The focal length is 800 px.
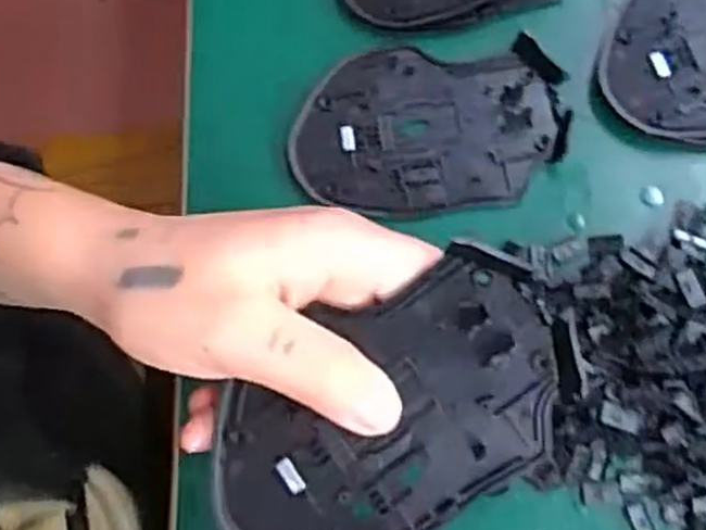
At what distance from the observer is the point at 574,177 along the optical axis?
33.0 cm

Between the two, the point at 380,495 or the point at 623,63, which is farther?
the point at 623,63

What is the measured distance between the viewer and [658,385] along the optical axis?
0.29 metres

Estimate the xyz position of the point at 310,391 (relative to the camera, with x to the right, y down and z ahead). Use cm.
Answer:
(-1.1, 3.4, 23.7)

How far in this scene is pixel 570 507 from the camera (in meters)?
0.31

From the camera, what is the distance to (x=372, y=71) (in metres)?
0.34

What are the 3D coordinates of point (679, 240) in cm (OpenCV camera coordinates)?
(13.0, -1.0, 30.9)

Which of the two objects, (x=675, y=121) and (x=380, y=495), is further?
(x=675, y=121)

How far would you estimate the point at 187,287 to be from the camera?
0.24 meters

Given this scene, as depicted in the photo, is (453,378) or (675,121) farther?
(675,121)

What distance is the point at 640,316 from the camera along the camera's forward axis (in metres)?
0.30

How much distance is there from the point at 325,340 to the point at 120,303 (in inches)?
2.50

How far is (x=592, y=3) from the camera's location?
34.9cm

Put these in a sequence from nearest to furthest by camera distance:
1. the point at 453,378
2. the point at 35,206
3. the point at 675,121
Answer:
1. the point at 453,378
2. the point at 35,206
3. the point at 675,121

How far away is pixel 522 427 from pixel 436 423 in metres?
0.03

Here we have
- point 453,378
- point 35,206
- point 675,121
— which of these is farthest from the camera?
point 675,121

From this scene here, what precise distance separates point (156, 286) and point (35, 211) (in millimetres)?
65

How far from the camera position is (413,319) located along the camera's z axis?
0.25m

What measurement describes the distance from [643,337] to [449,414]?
3.70 inches

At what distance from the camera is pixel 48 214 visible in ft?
0.92

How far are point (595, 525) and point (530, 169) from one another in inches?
5.42

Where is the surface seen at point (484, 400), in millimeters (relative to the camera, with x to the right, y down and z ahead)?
(41, 40, 250)

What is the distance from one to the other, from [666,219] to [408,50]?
13.1cm
